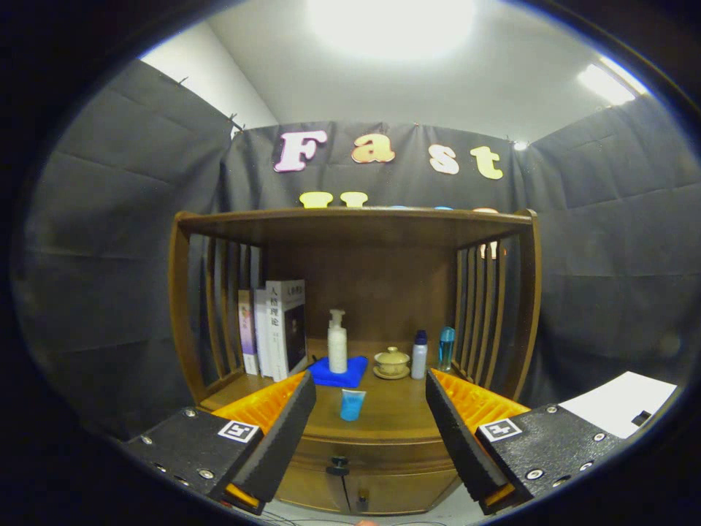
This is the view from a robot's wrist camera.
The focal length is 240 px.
Q1. Need the camera-distance difference: the spot at 253,161 minus the spot at 491,216. Use centimeters.
A1. approximately 84.4 centimetres

Q2. please estimate depth for the spot at 236,277
Use centimeters.
A2. approximately 49.7 centimetres

Q3. How far does the camera sit from the spot at 255,250, in centimeters?
A3. approximately 60.8 centimetres

Q4. What's the spatial distance between the spot at 491,216 and the spot at 236,277, in centimeters?
A4. approximately 50.8 centimetres

Q5. From where this photo was taken, how far away is the spot at 273,308, in centimeters?
A5. approximately 46.3 centimetres

Q6. Report the point-to-point distance between the spot at 253,161 and the spot at 212,281. Use centimeters.
A6. approximately 101.6 centimetres

Q7. Which one is less deep in the scene, the spot at 212,281 or the spot at 371,195?
A7. the spot at 212,281

Q8. Please estimate how far the spot at 371,195 lies from the spot at 273,308. Use centimeters.
A8. approximately 82.3 centimetres

